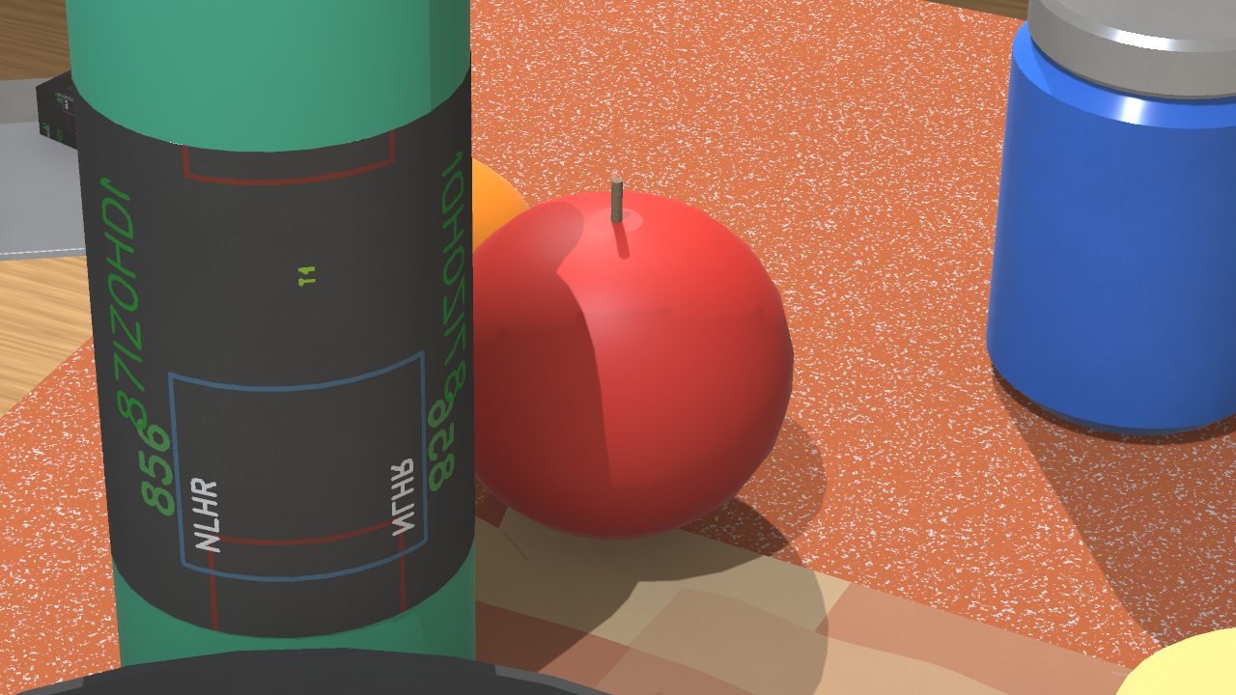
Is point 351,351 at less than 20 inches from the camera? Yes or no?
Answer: no
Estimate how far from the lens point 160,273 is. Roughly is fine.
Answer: 23 inches
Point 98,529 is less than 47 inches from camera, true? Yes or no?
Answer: yes
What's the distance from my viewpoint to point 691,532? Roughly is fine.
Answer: 29 inches
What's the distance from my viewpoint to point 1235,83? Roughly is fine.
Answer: 29 inches
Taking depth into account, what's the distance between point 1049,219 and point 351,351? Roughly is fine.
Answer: 9 inches
